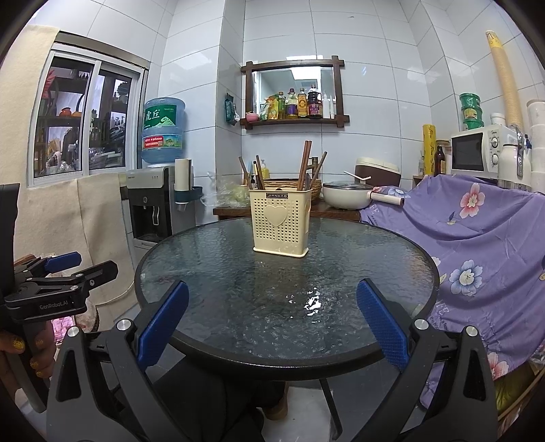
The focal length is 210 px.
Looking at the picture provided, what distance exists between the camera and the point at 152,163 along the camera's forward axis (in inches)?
40.33

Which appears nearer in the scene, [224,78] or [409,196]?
[409,196]

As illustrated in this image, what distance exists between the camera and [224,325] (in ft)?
0.859

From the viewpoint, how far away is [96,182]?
810 millimetres

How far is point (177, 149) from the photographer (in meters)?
1.071

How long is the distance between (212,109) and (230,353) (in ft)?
4.025

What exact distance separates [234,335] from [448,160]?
4.384ft

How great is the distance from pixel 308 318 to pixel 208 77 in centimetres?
134.8

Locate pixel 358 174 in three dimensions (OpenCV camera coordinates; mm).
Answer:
(522, -276, 1179)

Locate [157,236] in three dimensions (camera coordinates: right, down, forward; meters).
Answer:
(-0.655, 0.094, 1.073)

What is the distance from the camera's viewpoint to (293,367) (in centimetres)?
18.7

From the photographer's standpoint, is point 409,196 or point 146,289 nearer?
point 146,289

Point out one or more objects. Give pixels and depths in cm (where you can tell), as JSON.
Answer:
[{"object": "purple floral cloth", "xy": [477, 238]}, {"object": "round glass table", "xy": [238, 272]}, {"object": "cream perforated utensil holder", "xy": [280, 221], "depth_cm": 48.0}, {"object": "pot", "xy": [347, 196], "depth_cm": 97.5}, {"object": "water dispenser", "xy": [150, 201]}, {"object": "microwave", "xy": [477, 151]}]

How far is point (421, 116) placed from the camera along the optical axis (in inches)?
43.73

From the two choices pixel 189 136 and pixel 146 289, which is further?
pixel 189 136

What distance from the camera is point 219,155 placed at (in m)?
1.193

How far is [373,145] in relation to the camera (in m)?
1.273

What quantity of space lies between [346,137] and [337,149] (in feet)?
0.369
